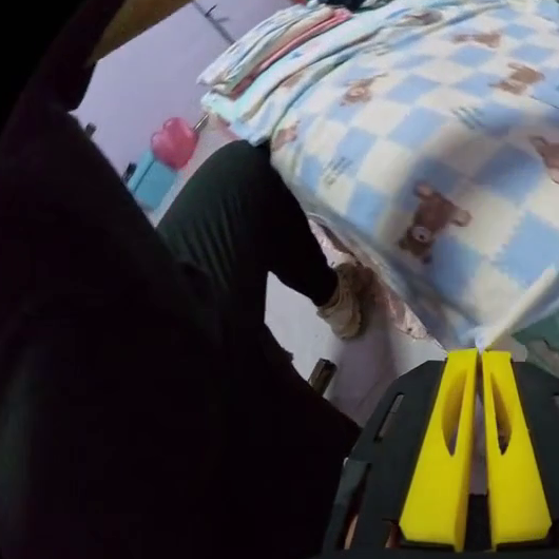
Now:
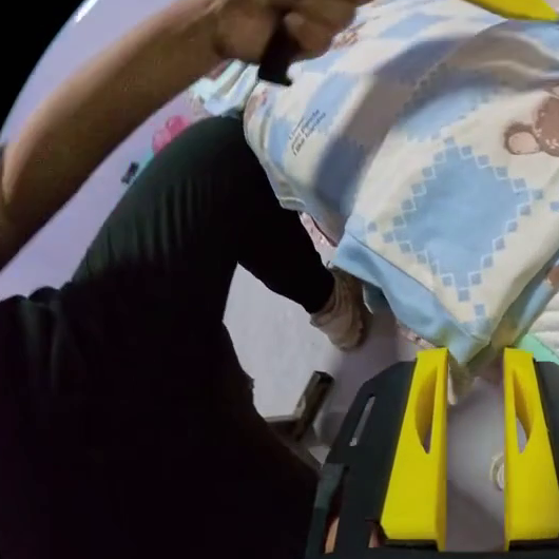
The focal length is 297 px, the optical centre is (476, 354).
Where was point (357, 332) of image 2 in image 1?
[356, 324]
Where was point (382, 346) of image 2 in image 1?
[379, 338]
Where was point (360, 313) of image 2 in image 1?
[359, 307]
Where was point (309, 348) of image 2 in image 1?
[313, 339]
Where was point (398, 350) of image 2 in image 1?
[392, 342]
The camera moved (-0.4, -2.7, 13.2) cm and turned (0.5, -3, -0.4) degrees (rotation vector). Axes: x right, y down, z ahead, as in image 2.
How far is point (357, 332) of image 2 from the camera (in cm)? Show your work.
Match in image 1: (356, 324)
Lens distortion: too large to triangulate
Depth ≈ 71.7 cm
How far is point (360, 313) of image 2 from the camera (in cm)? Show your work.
Match in image 1: (359, 307)
Lens distortion: too large to triangulate
Depth ≈ 73.1 cm
